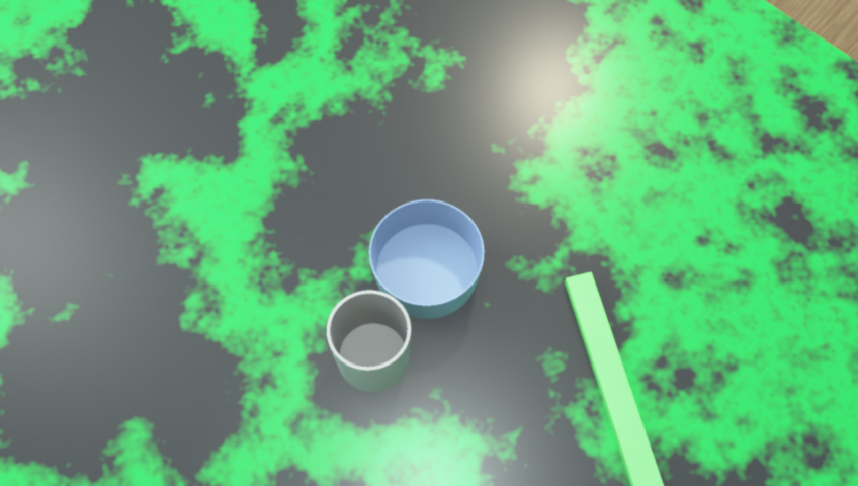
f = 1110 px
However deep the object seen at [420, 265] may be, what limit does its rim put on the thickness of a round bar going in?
90 millimetres.
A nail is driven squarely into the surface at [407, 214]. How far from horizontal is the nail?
5 degrees.
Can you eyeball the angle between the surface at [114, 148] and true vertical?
90 degrees.
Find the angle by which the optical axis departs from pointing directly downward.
24 degrees.
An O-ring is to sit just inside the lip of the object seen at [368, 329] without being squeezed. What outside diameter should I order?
59 millimetres.
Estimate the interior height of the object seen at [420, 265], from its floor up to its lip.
39 millimetres.
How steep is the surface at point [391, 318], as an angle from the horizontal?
87 degrees.
